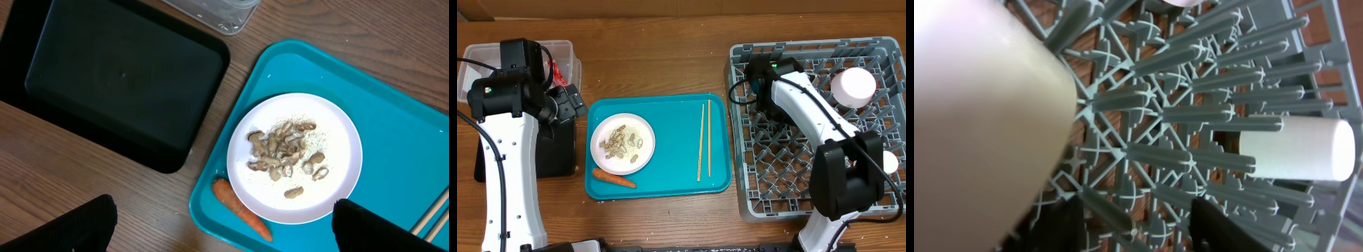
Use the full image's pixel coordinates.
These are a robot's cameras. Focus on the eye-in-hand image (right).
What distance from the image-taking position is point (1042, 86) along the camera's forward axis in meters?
0.084

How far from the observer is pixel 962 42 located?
6.8 centimetres

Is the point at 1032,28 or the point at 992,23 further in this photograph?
the point at 1032,28

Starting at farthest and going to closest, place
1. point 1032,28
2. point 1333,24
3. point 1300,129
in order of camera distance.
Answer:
point 1333,24
point 1300,129
point 1032,28

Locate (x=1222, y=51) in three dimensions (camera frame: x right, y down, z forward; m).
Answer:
(0.107, -0.092, 0.283)

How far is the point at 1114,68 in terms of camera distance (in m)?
0.199

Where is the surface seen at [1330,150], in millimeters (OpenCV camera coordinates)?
(172, 23, 200)

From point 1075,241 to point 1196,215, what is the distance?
0.154ft

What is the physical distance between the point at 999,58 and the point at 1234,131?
24.3 cm

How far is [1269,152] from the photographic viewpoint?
233mm

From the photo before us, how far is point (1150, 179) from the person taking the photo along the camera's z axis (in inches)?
8.70

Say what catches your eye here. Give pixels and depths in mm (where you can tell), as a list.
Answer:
- grey dish rack (1180,111): 204 mm
- white cup (1293,151): 219 mm
- white bowl (977,105)

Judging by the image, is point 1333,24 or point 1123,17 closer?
point 1123,17

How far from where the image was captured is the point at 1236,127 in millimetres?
238

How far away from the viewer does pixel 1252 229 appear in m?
0.251

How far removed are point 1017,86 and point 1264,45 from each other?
0.749ft

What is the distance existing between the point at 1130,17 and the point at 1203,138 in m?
0.156

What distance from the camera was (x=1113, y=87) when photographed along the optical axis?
0.654 feet
